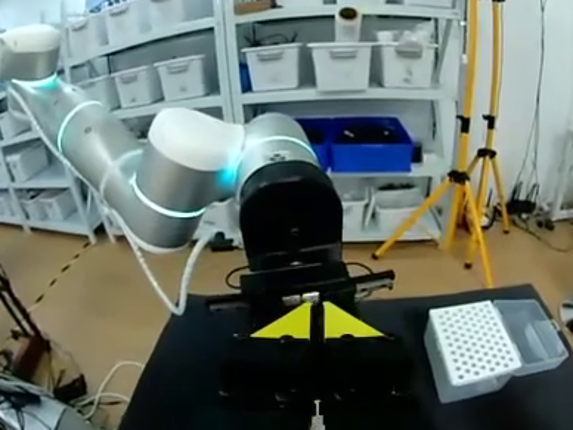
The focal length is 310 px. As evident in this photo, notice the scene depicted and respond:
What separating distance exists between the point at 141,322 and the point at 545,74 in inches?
120.59

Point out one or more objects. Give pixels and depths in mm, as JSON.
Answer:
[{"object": "tip box", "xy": [492, 343], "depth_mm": 319}]

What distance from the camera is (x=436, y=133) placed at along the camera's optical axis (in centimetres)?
179.8

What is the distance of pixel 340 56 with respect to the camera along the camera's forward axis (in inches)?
48.71

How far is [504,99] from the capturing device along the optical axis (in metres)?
1.65

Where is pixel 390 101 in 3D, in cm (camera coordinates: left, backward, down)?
(-66.9, -185.1, -73.8)

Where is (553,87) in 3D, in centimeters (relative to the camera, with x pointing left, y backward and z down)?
(-193.6, -151.2, -90.7)

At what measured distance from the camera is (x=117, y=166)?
0.34 metres

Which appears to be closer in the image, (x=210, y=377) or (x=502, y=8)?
(x=210, y=377)

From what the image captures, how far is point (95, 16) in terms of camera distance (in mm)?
1350

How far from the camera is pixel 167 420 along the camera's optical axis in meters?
0.34

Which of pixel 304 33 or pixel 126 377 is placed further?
pixel 304 33

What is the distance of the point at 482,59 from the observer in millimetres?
1530

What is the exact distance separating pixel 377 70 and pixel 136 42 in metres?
1.32

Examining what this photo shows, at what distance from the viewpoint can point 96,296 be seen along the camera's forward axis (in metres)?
1.65

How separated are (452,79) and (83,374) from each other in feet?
8.64

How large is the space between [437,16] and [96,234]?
2830 mm
